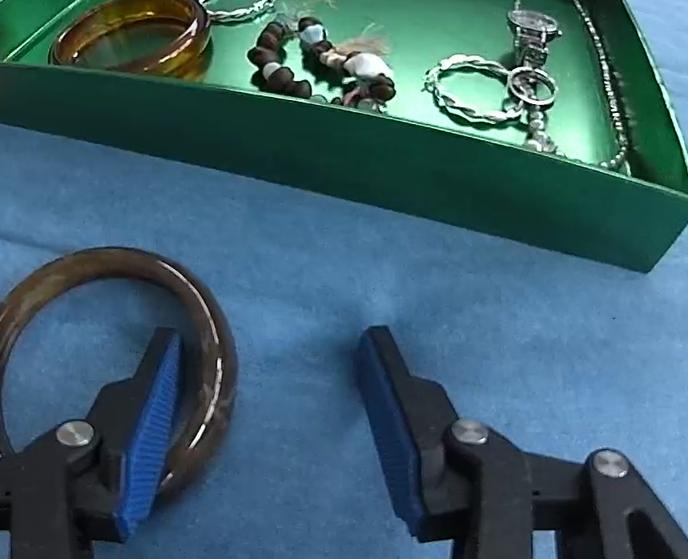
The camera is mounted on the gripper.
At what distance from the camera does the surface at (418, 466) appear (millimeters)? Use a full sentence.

The surface at (418, 466) lies at roughly 77 mm from the camera.

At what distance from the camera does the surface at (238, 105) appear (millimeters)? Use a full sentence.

The surface at (238, 105) lies at roughly 130 mm from the camera.

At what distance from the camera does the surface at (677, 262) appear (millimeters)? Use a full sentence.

The surface at (677, 262) lies at roughly 139 mm from the camera.

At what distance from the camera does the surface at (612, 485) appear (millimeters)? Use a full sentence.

The surface at (612, 485) lies at roughly 69 mm from the camera.

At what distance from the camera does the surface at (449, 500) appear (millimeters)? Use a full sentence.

The surface at (449, 500) lies at roughly 73 mm from the camera.

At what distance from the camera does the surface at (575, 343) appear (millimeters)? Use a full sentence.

The surface at (575, 343) lies at roughly 125 mm from the camera.

